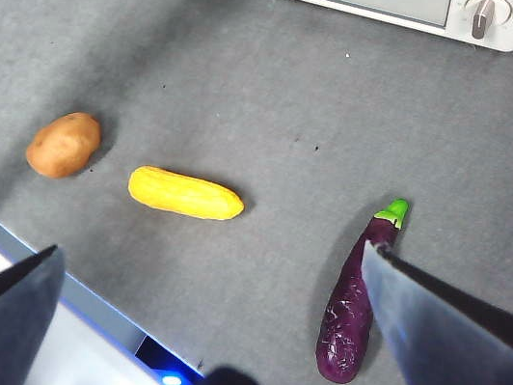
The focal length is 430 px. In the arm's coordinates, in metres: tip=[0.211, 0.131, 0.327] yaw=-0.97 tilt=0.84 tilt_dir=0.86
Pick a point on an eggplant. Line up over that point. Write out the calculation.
Eggplant: pixel (348, 315)
Going straight down, the gripper lands at: (311, 343)
Offset right in the image ≈ 0.035 m
Offset up in the image ≈ 0.020 m
Image right, in the arm's axes = (cos(yaw), sin(yaw)) = (cos(-0.97), sin(-0.97)) = (0.565, -0.825)
Image up, in the arm's axes = (-sin(yaw), cos(yaw)) = (0.825, 0.565)
Move = offset right × image right + offset up × image up = 0.035 × (0.565, -0.825) + 0.020 × (0.825, 0.565) = (0.036, -0.018) m
Target = tip + move = (0.211, 0.131) + (0.036, -0.018) = (0.247, 0.113) m
Distance to move = √(0.036² + (-0.018)²) = 0.040 m
Lined up already (within 0.02 m)? 0.040 ≥ 0.02, so no
